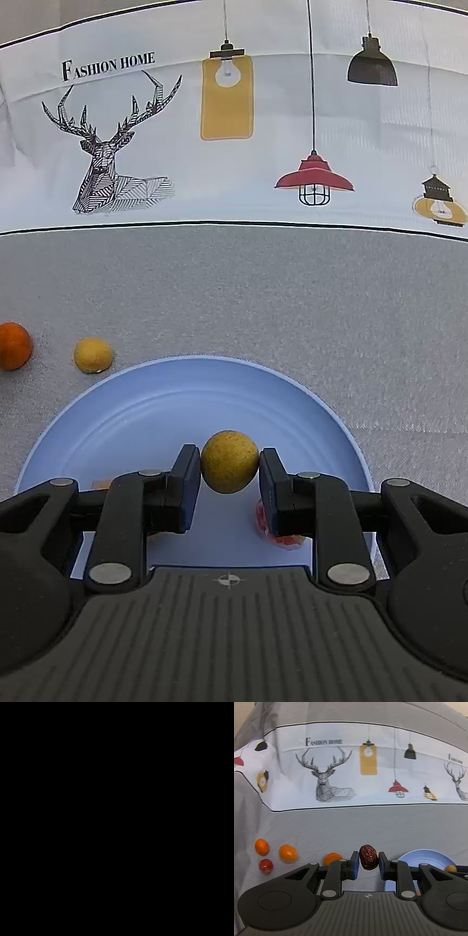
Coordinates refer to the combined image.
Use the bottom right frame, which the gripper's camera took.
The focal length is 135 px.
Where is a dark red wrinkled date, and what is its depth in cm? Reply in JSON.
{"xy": [369, 858], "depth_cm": 14.5}
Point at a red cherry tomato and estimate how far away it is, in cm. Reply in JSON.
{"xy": [266, 865], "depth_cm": 19.5}
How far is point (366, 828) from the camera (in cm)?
33.6
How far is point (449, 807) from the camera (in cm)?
47.1
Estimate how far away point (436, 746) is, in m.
0.481
